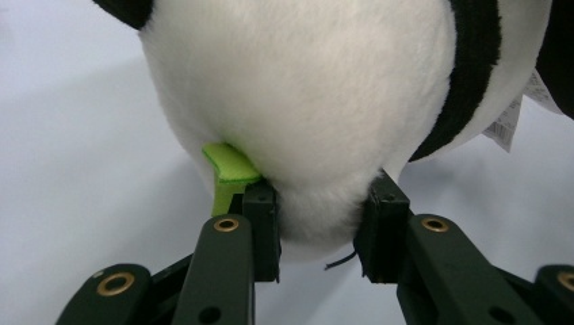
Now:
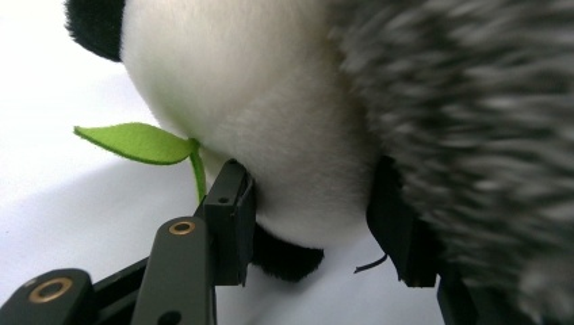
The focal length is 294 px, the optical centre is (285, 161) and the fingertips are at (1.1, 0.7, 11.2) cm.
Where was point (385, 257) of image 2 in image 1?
[353, 255]
